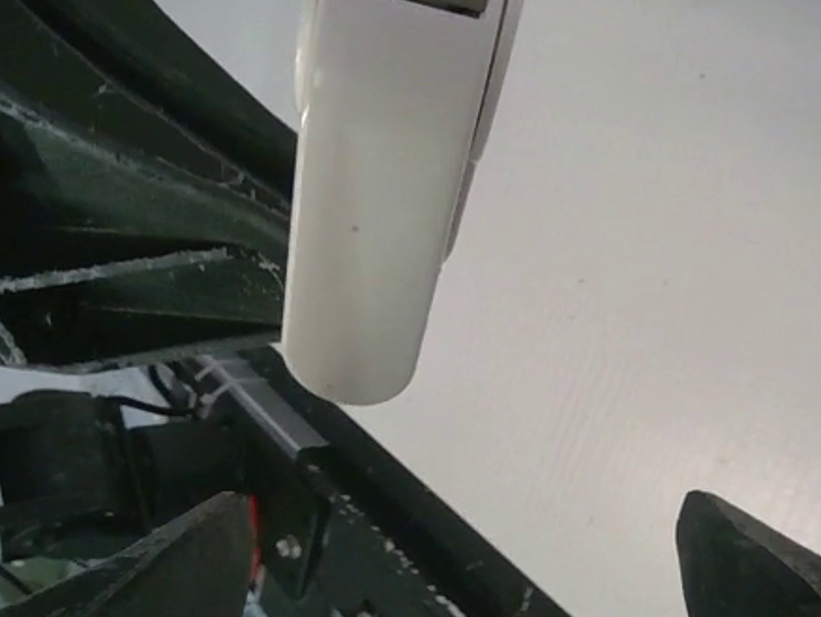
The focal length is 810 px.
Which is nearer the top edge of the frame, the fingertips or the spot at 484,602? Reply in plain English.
The fingertips are nearer the top of the frame than the spot at 484,602.
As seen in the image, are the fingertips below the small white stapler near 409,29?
Yes.
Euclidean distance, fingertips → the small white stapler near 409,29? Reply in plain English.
Roughly 8.2 centimetres.
